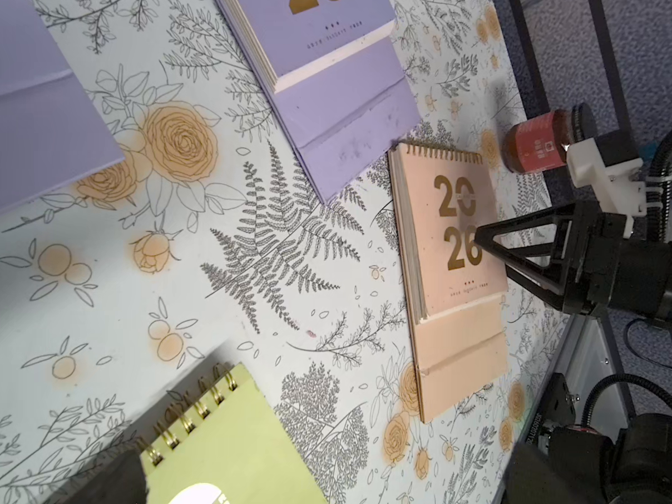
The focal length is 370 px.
the surface at [628, 54] camera depth (centimetres) = 49.1
spatial distance the surface at [386, 51] to the surface at [378, 260] (centimetres) = 17.3
the surface at [364, 218] observed depth (centimetres) = 29.0
further back: the surface at [60, 365] or the surface at [386, 51] = surface at [386, 51]
the surface at [651, 135] depth value (centimetres) = 51.0
the surface at [485, 400] observed depth (centimetres) = 37.7
